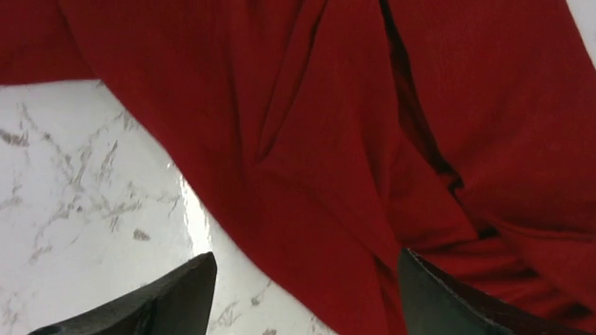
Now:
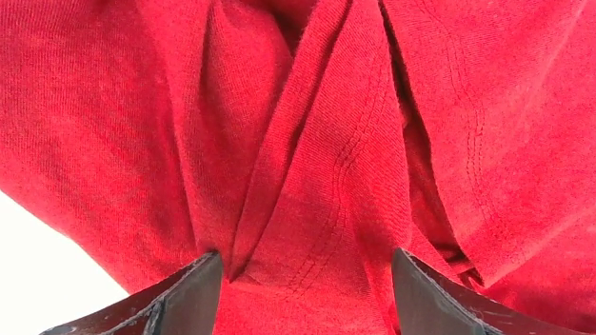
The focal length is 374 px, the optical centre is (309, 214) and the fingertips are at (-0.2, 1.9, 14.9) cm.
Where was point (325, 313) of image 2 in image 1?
[331, 192]
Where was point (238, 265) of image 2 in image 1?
[265, 145]
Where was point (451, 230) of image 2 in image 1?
[436, 143]
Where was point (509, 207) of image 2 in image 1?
[482, 125]
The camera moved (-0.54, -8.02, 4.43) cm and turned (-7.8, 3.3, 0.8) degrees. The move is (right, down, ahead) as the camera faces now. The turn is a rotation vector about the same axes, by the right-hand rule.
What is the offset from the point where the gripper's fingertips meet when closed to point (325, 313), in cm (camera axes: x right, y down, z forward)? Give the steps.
Match in image 1: (331, 192)
Lens distortion: small
With the camera's turn undone = (331, 192) rotated by (7.8, -3.3, -0.8) degrees = (309, 140)
Shift in y = 140 - 313 = -173 px
Pixels from centre = 140 - 214 = -74 px
Depth = (focal length * move down - pixels from centre * move ahead) / shift = (374 * (-8.02) - (-74) * 4.43) / (-173) = (-2999.48 - (-327.82)) / (-173) = -2671.66 / (-173) = 15.4 cm
Right of the camera = (x - centre x) * depth / focal length = (325 - 309) * 15.4 / 374 = 0.7 cm
Down from the camera = (y - centre y) * depth / focal length = (313 - 214) * 15.4 / 374 = 4.1 cm
Offset = (right, down, depth) - fingertips = (0.7, 4.1, 15.4) - (-0.2, 1.9, 14.9) = (0.9, 2.2, 0.5) cm
If I closed now, would that point be between the fingertips? maybe
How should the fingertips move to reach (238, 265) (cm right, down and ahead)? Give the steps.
Match in image 1: (265, 145)
Lens distortion: small
With the camera's turn undone = (265, 145) rotated by (7.8, -3.3, -0.8) degrees = (240, 91)
Shift in y = 91 - 265 = -174 px
Pixels from centre = 91 - 214 = -123 px
Depth = (focal length * move down - pixels from centre * move ahead) / shift = (374 * (-8.02) - (-123) * 4.43) / (-174) = (-2999.48 - (-544.89)) / (-174) = -2454.59 / (-174) = 14.1 cm
Right of the camera = (x - centre x) * depth / focal length = (238 - 309) * 14.1 / 374 = -2.7 cm
Down from the camera = (y - centre y) * depth / focal length = (265 - 214) * 14.1 / 374 = 1.9 cm
Offset = (right, down, depth) - fingertips = (-2.7, 1.9, 14.1) - (-0.2, 1.9, 14.9) = (-2.5, 0.0, -0.8) cm
If I closed now, would that point be between the fingertips? maybe
